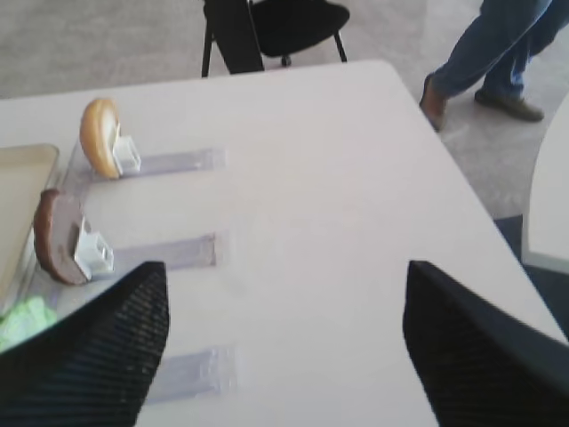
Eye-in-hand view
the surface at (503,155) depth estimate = 175.4cm
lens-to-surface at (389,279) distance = 40.7cm
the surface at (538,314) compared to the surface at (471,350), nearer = the surface at (471,350)
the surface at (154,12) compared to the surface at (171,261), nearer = the surface at (171,261)
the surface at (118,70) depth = 243.3cm
